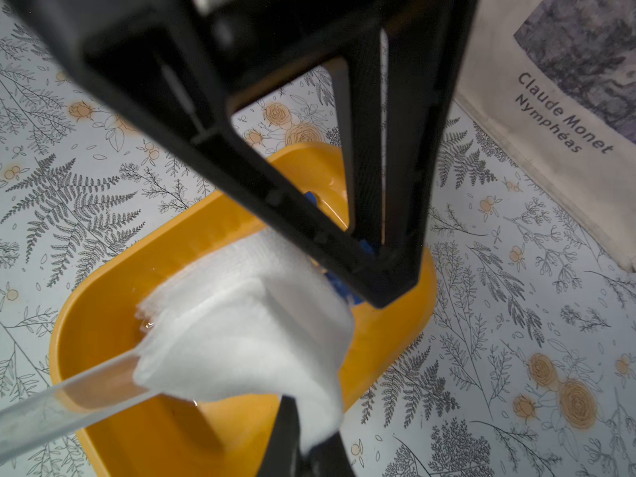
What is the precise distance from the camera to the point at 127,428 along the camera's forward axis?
6.45 inches

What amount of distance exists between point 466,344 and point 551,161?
218 mm

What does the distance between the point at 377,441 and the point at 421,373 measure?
2.63 inches

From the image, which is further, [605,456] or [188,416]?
[605,456]

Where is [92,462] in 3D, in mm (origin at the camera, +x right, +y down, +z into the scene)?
(-125, 115, 138)

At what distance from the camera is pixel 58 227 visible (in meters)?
0.224

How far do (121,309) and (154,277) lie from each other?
0.032m

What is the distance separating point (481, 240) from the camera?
0.298 metres

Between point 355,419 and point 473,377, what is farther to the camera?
point 473,377

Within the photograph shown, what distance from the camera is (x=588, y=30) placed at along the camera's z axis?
0.243 metres

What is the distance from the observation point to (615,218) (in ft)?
1.019

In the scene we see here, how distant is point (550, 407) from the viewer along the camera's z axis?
26.3 cm

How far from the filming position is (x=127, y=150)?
0.254 metres

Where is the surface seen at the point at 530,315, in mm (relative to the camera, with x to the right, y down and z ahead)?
(213, 72, 285)

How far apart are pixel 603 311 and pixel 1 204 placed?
595 mm

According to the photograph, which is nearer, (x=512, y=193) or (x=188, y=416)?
(x=188, y=416)

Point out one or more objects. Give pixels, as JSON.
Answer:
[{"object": "white gauze cloth", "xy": [245, 321]}]

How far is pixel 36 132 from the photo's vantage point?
242mm
